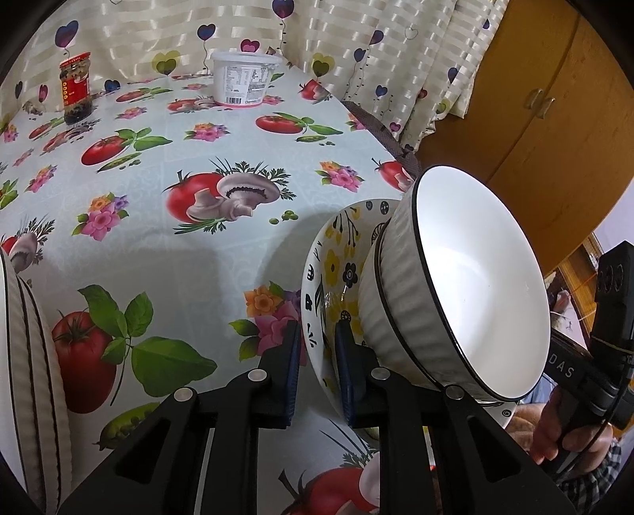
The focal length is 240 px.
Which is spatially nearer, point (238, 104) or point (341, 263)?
point (341, 263)

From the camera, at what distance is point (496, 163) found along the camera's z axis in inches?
24.97

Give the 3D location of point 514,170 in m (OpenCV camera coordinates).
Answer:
(0.686, -0.327, 0.579)

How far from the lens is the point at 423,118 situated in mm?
709

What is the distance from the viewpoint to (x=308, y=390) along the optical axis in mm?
129

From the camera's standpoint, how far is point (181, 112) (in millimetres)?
275

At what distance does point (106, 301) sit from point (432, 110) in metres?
0.971

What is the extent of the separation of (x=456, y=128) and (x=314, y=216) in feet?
2.904

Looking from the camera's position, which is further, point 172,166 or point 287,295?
point 172,166

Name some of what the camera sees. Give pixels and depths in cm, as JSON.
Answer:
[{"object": "tabletop", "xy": [159, 246], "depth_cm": 15.2}]

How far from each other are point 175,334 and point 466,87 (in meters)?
1.052

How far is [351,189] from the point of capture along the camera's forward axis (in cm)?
25.3

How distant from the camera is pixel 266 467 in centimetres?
9.6

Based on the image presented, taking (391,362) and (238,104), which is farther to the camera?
(238,104)

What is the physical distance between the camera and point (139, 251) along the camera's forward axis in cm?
14.4

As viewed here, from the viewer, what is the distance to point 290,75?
0.407 m

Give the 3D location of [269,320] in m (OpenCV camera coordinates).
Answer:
(-0.029, 0.034, 0.148)
